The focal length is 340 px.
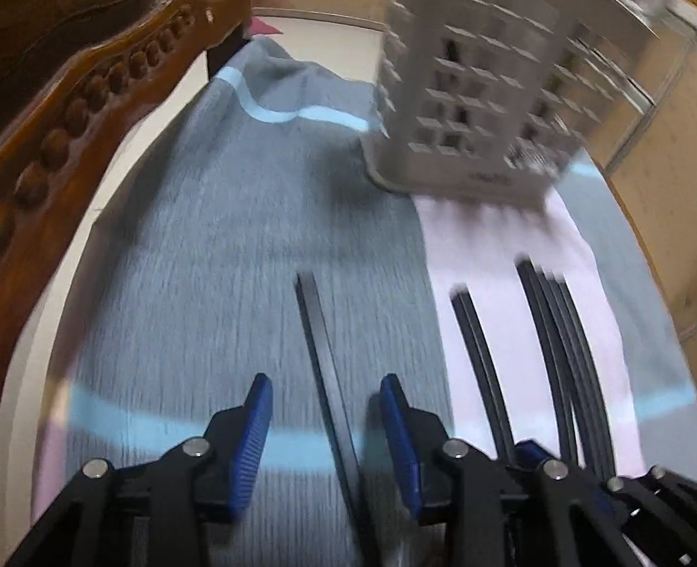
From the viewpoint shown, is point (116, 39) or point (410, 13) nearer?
point (116, 39)

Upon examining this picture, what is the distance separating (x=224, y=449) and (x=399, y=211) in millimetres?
146

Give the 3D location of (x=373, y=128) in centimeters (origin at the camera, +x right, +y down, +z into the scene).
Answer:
(1.6, -9.2, 19.1)

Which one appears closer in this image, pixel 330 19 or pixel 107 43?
pixel 107 43

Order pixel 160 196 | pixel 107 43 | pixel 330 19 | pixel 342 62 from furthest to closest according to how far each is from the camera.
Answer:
pixel 330 19 > pixel 342 62 > pixel 160 196 > pixel 107 43

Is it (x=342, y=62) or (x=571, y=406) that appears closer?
(x=571, y=406)

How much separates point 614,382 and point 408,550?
0.14 meters

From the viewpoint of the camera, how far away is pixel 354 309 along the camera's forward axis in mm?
147

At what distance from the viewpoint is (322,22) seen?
1579 millimetres

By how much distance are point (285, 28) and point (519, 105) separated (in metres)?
1.83

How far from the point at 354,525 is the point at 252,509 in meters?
0.04

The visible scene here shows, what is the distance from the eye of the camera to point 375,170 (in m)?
0.19

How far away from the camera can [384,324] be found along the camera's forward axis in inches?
5.73

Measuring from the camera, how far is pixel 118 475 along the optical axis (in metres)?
0.06

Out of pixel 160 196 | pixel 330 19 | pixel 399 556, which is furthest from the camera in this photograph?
pixel 330 19

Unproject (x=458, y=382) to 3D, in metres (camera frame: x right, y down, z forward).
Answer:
(0.047, 0.041, 0.136)

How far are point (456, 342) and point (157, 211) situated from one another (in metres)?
0.15

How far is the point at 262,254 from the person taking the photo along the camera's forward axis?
0.499 feet

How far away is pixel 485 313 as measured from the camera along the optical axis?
0.16 m

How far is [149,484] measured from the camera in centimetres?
6.0

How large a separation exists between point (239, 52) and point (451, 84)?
0.511 ft

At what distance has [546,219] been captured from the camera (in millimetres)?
205

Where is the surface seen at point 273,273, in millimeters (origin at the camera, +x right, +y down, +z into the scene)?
(-33, -5, 148)
